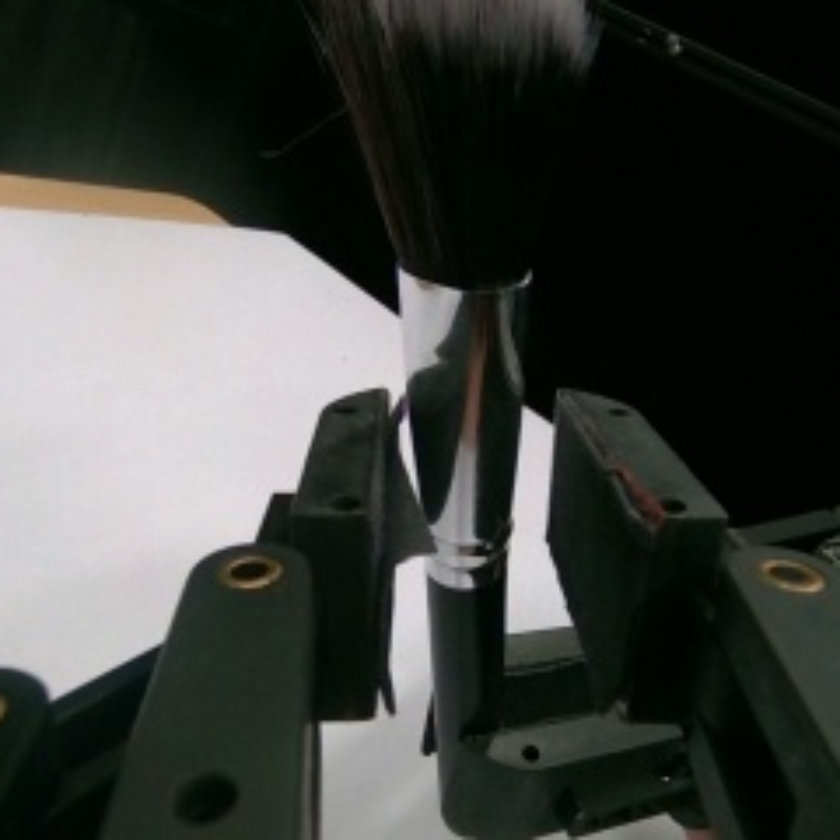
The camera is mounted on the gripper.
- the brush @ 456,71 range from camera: 6 cm
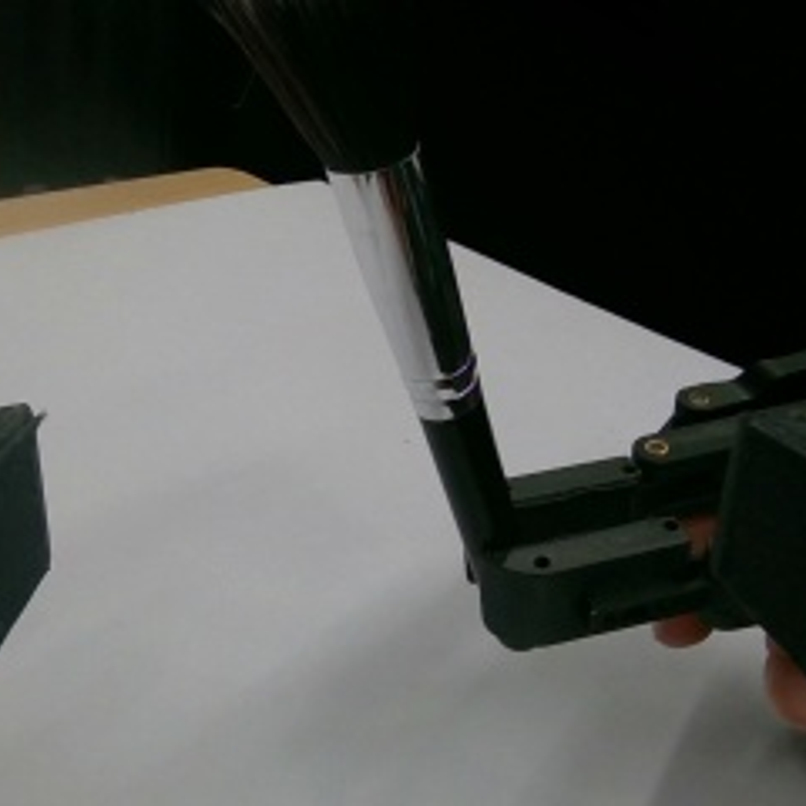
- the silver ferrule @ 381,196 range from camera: 10 cm
